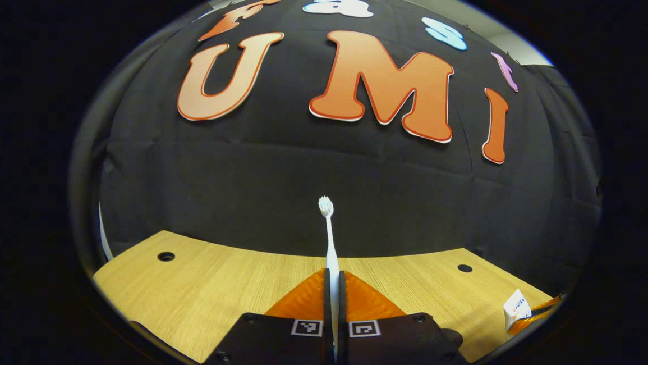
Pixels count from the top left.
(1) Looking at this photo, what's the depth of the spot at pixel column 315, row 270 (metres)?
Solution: 0.387
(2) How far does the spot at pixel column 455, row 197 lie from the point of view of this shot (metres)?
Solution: 0.445
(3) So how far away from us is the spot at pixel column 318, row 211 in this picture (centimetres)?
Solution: 42.7
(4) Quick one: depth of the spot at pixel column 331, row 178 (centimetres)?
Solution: 41.2
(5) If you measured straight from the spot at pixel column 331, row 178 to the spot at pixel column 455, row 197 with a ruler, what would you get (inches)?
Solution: 15.5
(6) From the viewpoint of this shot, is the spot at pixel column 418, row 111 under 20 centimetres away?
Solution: No.
